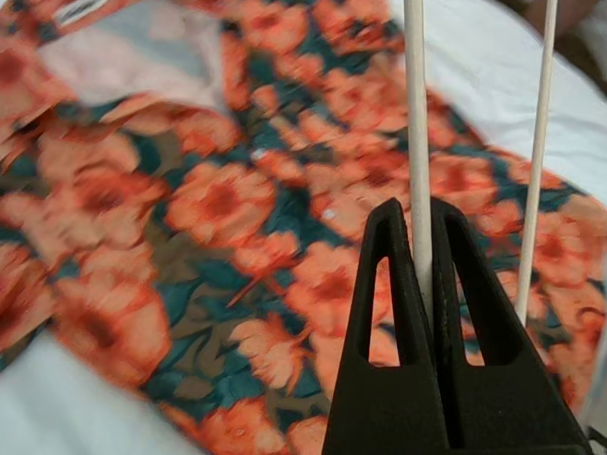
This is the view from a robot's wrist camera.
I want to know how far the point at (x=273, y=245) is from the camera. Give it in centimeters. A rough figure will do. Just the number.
49
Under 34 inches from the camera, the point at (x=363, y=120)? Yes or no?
Yes
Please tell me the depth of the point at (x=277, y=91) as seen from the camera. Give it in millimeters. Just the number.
590
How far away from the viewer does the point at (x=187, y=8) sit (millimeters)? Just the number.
613
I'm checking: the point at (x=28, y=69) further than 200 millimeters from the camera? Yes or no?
Yes
